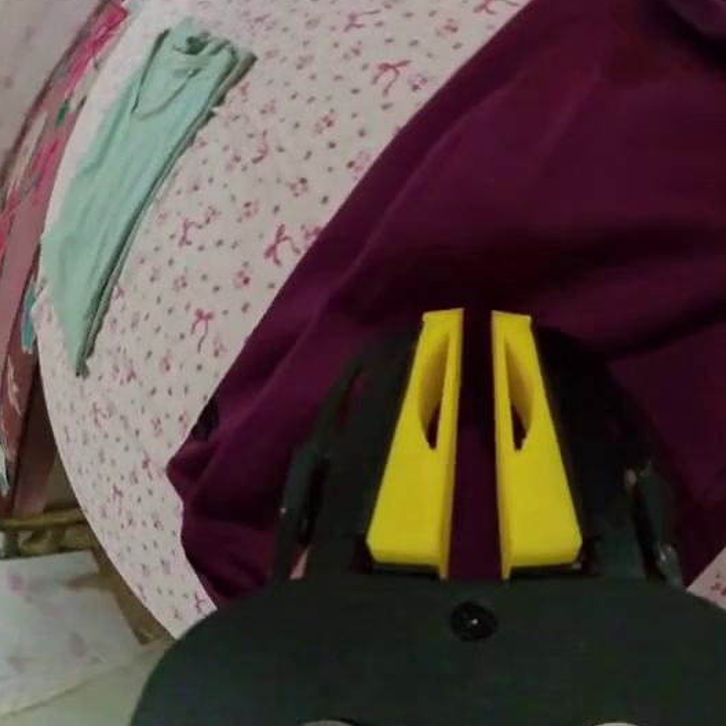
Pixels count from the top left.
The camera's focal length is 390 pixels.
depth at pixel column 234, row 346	0.25 metres
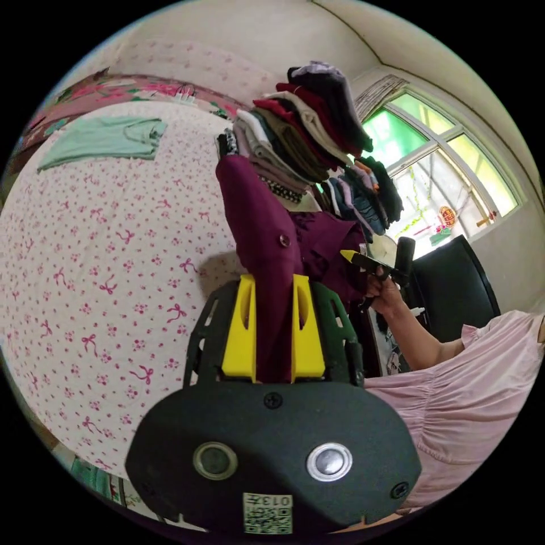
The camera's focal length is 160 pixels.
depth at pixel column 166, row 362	0.16 metres
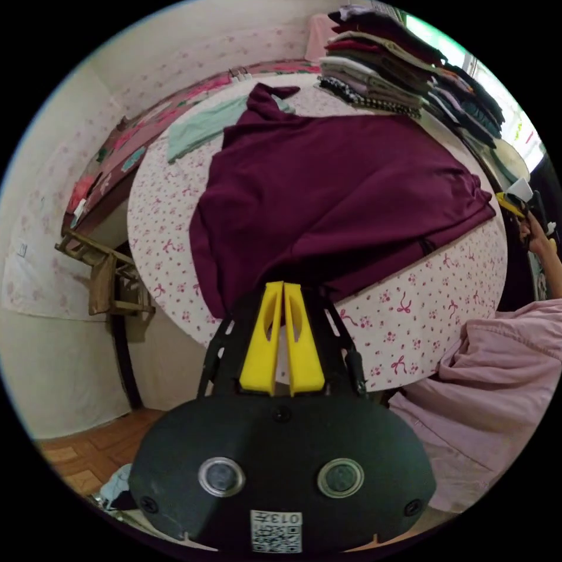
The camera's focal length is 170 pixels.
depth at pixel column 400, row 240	0.19 metres
